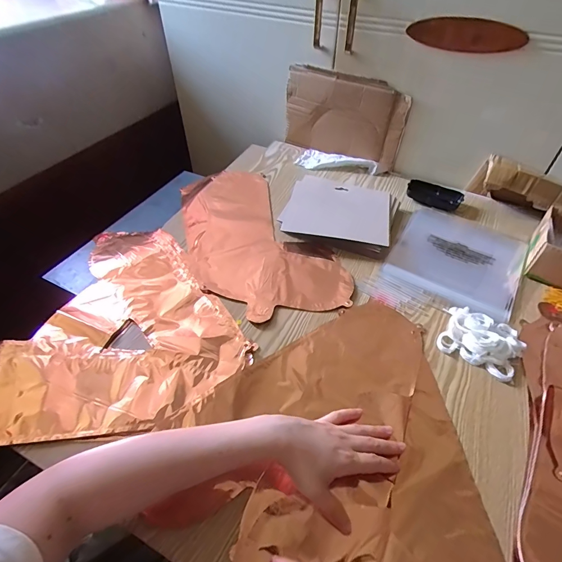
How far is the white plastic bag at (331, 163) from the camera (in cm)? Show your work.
Edges: (297, 157), (376, 170)
Physical size ≈ 18.6 cm
Apparent size = sqrt((376 - 297)^2 + (170 - 157)^2) = 80 px
Focal length ≈ 350 px
Depth = focal length * physical size / apparent size = 350 * 18.6 / 80 = 81.4 cm
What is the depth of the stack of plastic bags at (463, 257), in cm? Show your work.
Edges: (398, 237), (518, 285)
Physical size ≈ 22.8 cm
Apparent size = sqrt((518 - 398)^2 + (285 - 237)^2) = 129 px
Depth = focal length * physical size / apparent size = 350 * 22.8 / 129 = 61.9 cm
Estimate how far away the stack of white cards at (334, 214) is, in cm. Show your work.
Edges: (279, 214), (390, 238)
Physical size ≈ 22.0 cm
Apparent size = sqrt((390 - 279)^2 + (238 - 214)^2) = 114 px
Depth = focal length * physical size / apparent size = 350 * 22.0 / 114 = 67.5 cm
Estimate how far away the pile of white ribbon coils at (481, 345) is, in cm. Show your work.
Edges: (447, 310), (524, 349)
Physical size ≈ 12.2 cm
Apparent size = sqrt((524 - 447)^2 + (349 - 310)^2) = 86 px
Depth = focal length * physical size / apparent size = 350 * 12.2 / 86 = 49.7 cm
